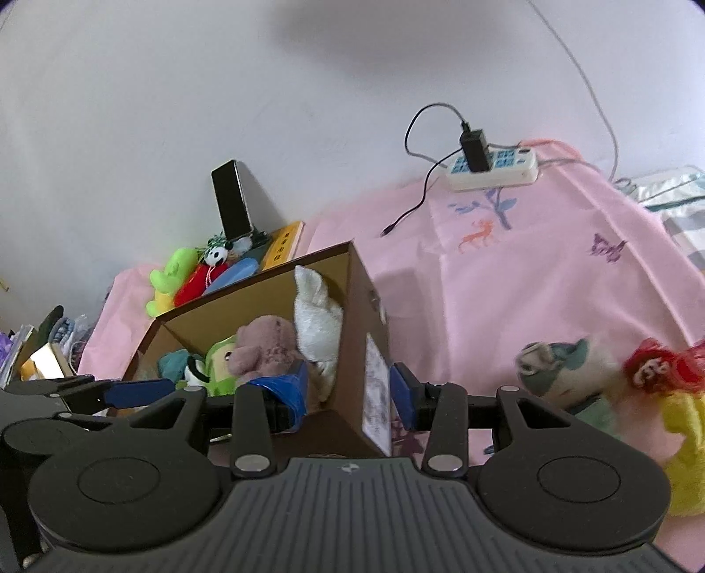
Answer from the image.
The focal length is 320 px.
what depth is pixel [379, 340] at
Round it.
It's 32 cm away.

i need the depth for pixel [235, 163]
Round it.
The depth is 62 cm.

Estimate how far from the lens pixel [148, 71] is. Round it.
That's 49 cm.

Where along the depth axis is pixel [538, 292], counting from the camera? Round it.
About 31 cm.

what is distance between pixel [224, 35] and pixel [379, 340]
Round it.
Approximately 61 cm.

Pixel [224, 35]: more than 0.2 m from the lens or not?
yes

